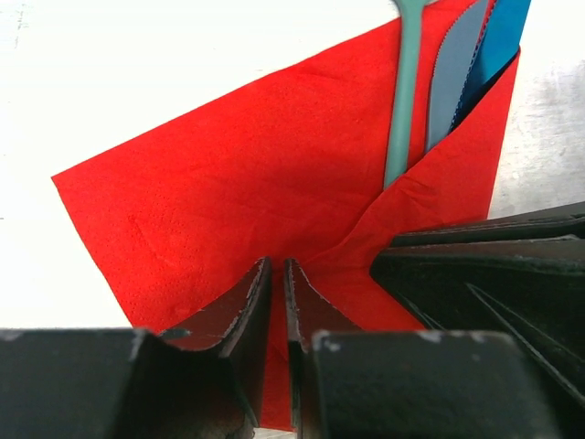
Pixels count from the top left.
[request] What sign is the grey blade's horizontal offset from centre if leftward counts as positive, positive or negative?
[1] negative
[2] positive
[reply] [1] negative
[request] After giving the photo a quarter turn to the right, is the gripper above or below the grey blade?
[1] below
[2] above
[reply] [2] above
